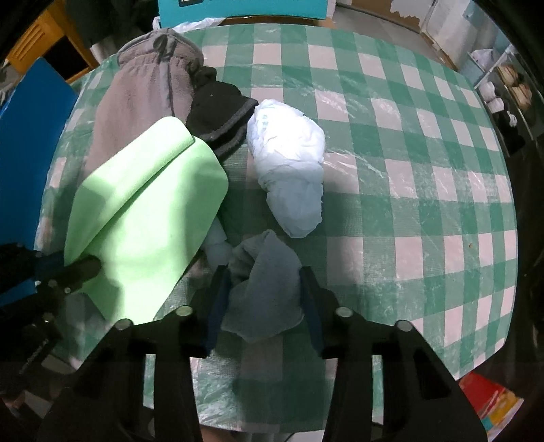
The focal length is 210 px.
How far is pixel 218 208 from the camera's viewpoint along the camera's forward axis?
153 mm

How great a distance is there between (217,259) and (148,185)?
0.07 metres

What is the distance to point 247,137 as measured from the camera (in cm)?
13.8

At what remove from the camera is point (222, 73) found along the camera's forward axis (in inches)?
6.84

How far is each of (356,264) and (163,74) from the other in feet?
0.69

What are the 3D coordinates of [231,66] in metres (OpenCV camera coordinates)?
(-0.033, -0.160, 0.174)

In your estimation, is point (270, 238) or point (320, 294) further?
point (270, 238)

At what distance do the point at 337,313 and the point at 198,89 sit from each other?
17.8 centimetres

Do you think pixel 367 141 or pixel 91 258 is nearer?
pixel 91 258

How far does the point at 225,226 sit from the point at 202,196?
0.03 metres

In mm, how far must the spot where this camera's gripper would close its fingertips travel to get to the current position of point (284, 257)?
23

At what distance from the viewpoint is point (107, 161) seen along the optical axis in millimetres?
117

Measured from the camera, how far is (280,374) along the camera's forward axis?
0.376ft

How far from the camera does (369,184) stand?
0.15 meters

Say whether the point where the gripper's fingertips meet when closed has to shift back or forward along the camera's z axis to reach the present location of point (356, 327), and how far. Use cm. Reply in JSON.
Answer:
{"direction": "back", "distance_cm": 6.1}

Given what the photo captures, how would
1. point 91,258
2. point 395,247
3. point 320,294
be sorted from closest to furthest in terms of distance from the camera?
point 320,294
point 91,258
point 395,247

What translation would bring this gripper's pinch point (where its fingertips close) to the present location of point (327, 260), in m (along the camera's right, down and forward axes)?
(0.044, -0.008, 0.014)

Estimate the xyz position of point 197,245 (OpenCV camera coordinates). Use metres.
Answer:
(-0.043, 0.017, 0.132)

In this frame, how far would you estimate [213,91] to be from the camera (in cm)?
13.7

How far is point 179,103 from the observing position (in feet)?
0.44

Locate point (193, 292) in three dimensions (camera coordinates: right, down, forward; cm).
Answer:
(-5.0, 5.1, 13.8)

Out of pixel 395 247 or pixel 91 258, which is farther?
pixel 395 247

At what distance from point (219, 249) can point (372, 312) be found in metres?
0.12

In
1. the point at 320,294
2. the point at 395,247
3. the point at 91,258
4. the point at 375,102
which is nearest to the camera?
the point at 320,294

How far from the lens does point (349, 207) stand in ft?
0.49

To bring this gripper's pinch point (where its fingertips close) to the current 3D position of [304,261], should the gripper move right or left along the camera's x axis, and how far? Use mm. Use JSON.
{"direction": "right", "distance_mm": 28}

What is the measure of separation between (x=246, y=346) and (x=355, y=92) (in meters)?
0.24
